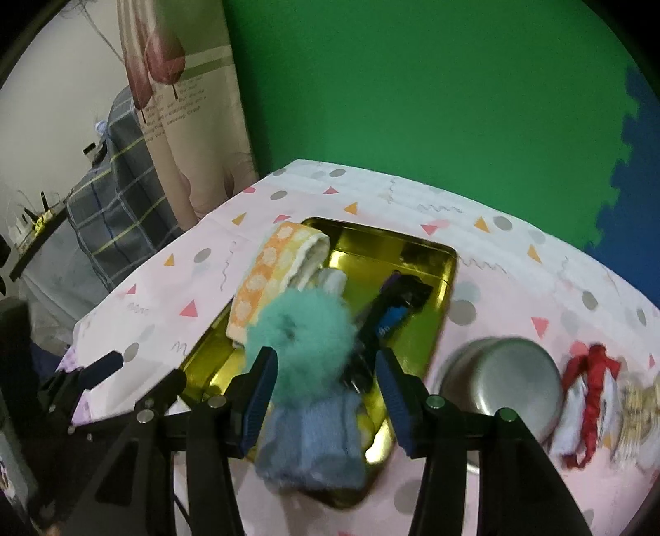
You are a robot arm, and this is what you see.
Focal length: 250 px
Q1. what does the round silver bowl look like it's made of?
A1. shiny metal, probably steel

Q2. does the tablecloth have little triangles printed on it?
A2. yes, it does

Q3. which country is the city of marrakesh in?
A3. morocco

Q4. What's the distance between the gold tray located at x=433, y=264 and the blue cloth located at x=313, y=437? Write numbers in words.
A4. Twenty centimetres.

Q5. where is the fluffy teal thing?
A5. it's on the gold tray, next to the orange and white patterned cloth.

Q6. Which object lies further away from the lens, the blue cloth located at x=313, y=437 or the gold tray located at x=433, y=264?
A6. The gold tray.

